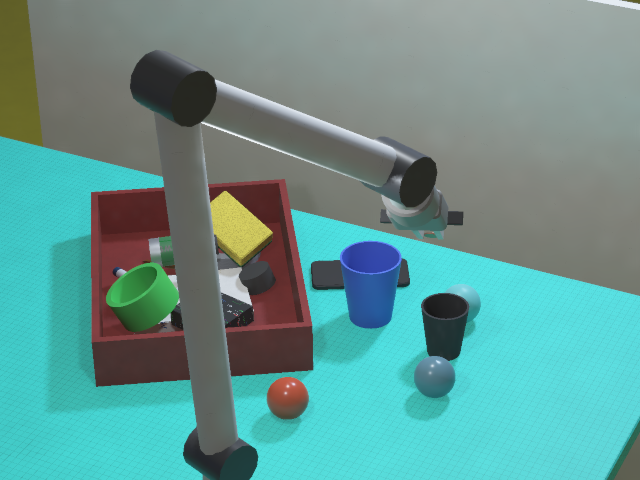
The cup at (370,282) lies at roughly 2.5 m from the camera.
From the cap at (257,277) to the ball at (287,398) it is 0.3 m.
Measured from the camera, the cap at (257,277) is 2.6 m away.
